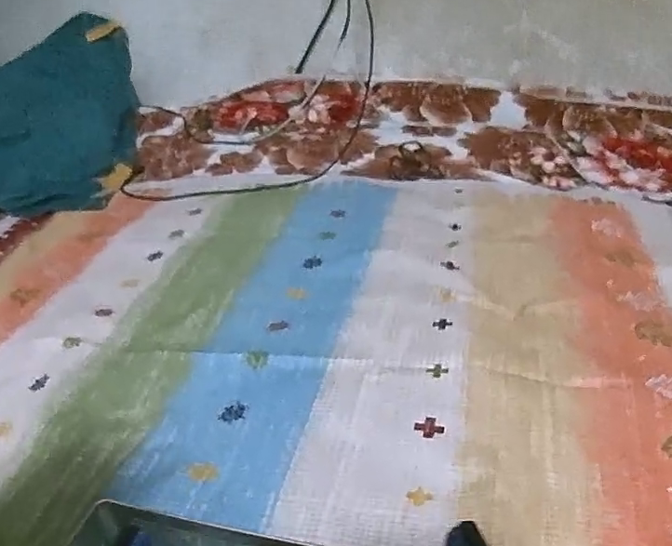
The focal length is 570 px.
From where this photo was taken, how far away is point (316, 183)? Reply in plain English.
Answer: The distance from the camera to point (316, 183) is 0.808 m.
Report the depth value at point (557, 42). Reply in plain English.
Answer: In camera coordinates, point (557, 42) has a depth of 0.936 m.
Is it more than 2 m from the camera to point (379, 136)?
Answer: nope
